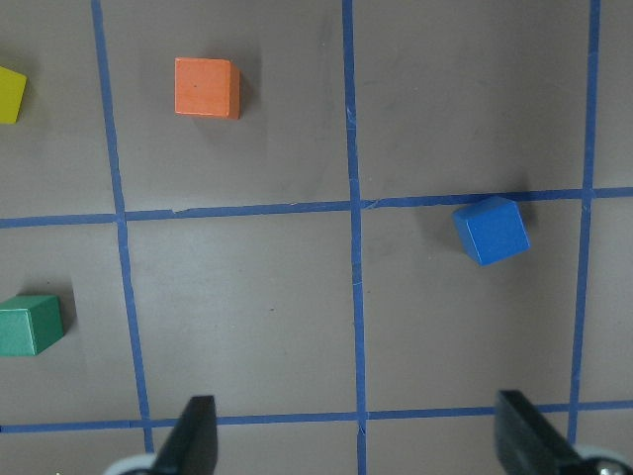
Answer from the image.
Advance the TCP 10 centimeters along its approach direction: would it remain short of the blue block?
yep
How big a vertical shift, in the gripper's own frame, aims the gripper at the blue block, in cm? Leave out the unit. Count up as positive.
3.7
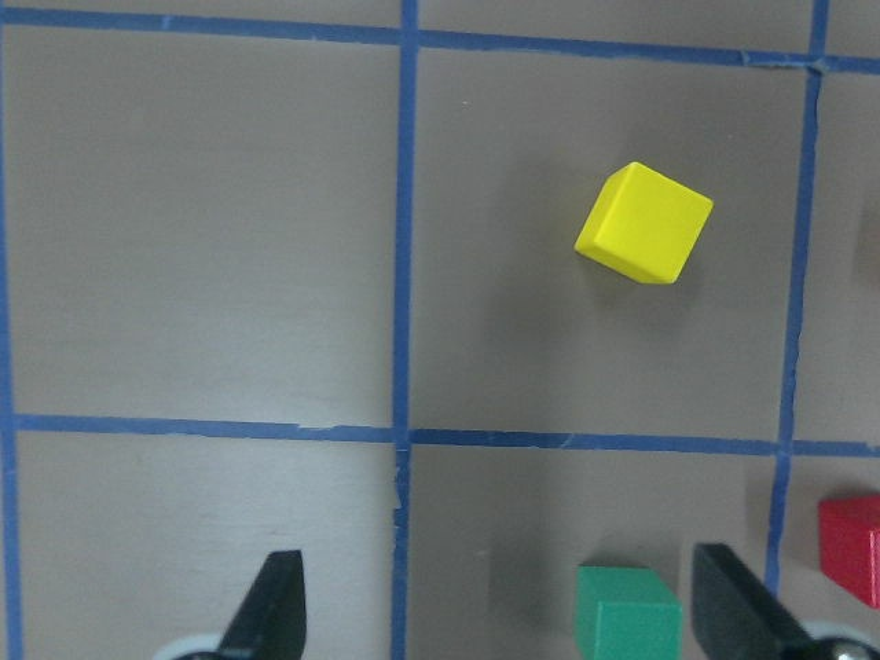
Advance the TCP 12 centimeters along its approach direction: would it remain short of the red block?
yep
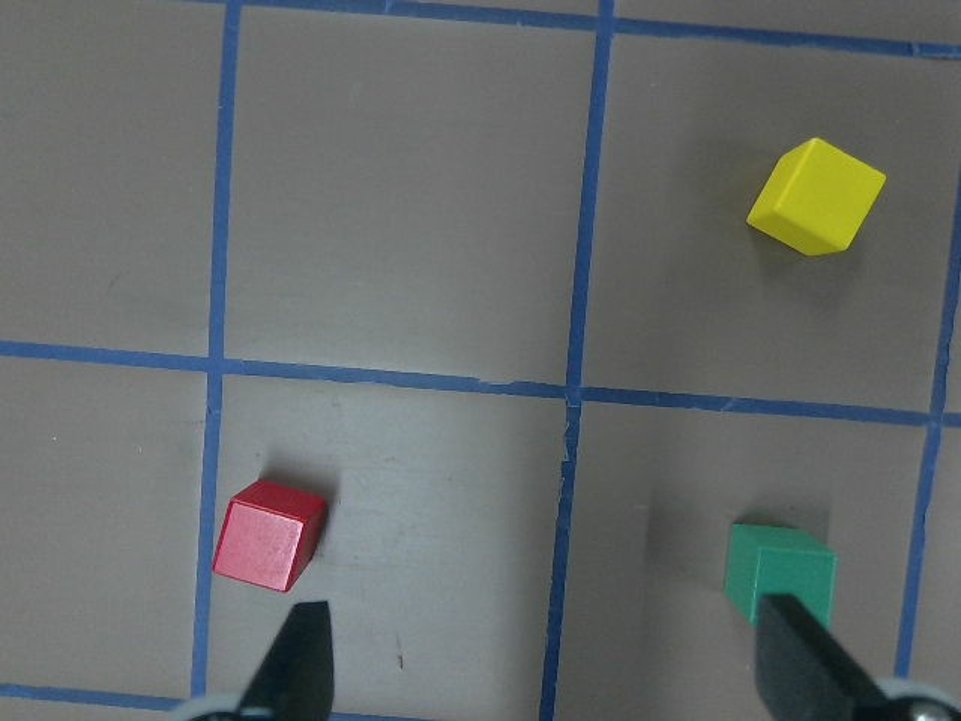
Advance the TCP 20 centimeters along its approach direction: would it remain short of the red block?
yep
